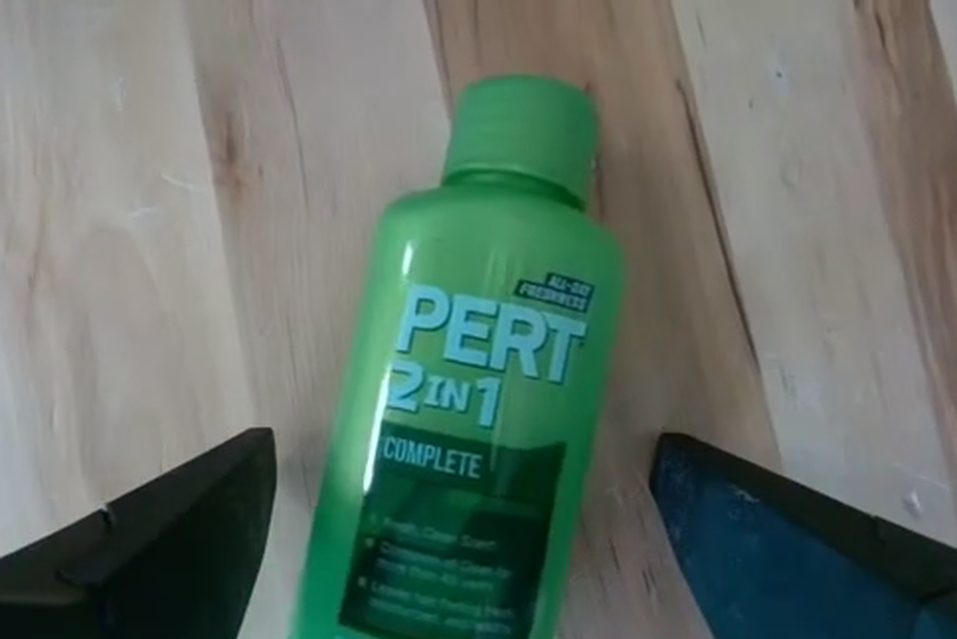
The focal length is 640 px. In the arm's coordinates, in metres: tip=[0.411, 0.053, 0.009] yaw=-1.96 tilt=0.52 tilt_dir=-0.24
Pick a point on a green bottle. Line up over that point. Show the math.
Green bottle: pixel (479, 357)
Spot straight below the gripper: (474, 473)
Error right in the picture ≈ 0.001 m
Error up in the picture ≈ 0.014 m
Picture right, in the arm's axes = (cos(yaw), sin(yaw)) = (cos(-1.96), sin(-1.96)) = (-0.379, -0.925)
Picture up, in the arm's axes = (-sin(yaw), cos(yaw)) = (0.925, -0.379)
Move = error right × picture right + error up × picture up = 0.001 × (-0.379, -0.925) + 0.014 × (0.925, -0.379) = (0.013, -0.006) m
Target = tip + move = (0.411, 0.053) + (0.013, -0.006) = (0.424, 0.047) m
Distance to move = √(0.013² + (-0.006)²) = 0.014 m
Lined up to begin with (within 0.02 m)? 0.014 < 0.02, so yes
